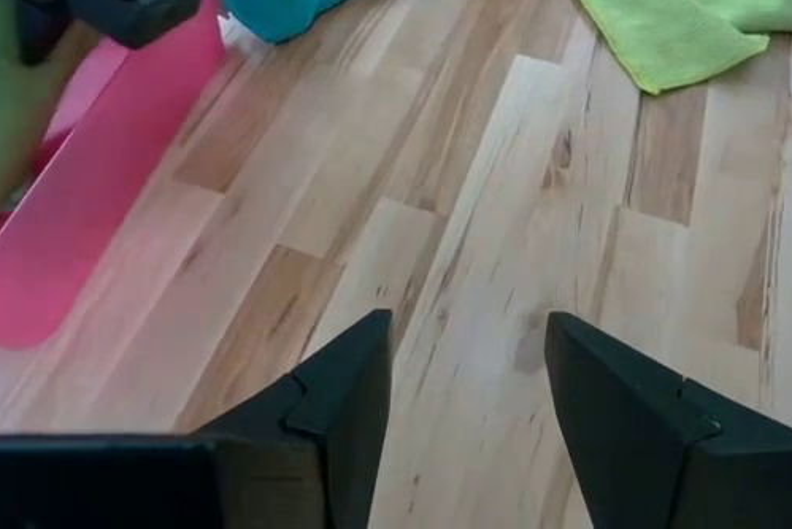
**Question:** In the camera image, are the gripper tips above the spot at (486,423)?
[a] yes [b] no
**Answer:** a

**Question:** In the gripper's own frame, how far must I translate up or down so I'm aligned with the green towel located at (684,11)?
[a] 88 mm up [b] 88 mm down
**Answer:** a

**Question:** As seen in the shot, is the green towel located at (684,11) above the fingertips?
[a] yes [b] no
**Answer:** a

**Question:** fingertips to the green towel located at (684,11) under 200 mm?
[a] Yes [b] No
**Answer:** b

